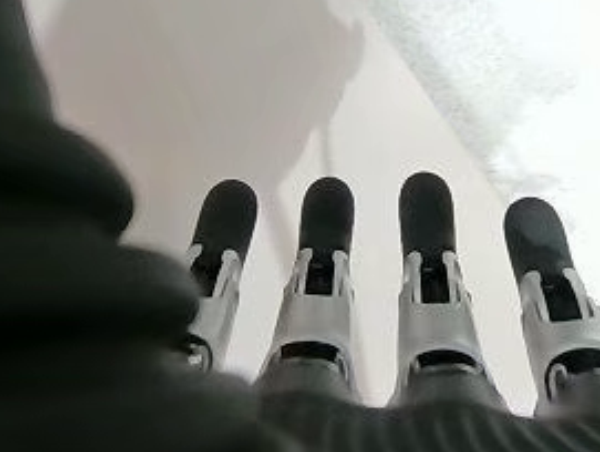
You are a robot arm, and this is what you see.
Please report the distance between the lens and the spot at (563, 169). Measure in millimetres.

Around 645 millimetres

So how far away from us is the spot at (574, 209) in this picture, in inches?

Around 26.0 inches

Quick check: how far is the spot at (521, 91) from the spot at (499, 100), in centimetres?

Around 2.2 centimetres

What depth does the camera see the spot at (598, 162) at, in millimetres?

Around 636 millimetres

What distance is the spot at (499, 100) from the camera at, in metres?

Around 0.629 metres

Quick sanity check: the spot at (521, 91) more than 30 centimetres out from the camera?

Yes

